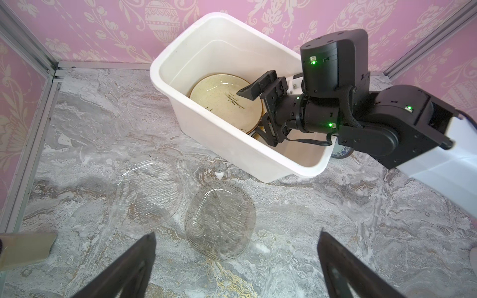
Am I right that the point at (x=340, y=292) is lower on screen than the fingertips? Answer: Yes.
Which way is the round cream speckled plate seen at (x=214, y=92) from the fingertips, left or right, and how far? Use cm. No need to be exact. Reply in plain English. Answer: The lateral offset of the round cream speckled plate seen at (x=214, y=92) from the gripper fingertips is 5 cm to the left.
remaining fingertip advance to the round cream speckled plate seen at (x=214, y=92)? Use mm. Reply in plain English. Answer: In the pointing direction, the distance still to close between the jaws and the round cream speckled plate seen at (x=214, y=92) is 382 mm.
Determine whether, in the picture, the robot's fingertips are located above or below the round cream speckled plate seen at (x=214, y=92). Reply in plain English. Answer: The robot's fingertips appear below the round cream speckled plate seen at (x=214, y=92) in the picture.
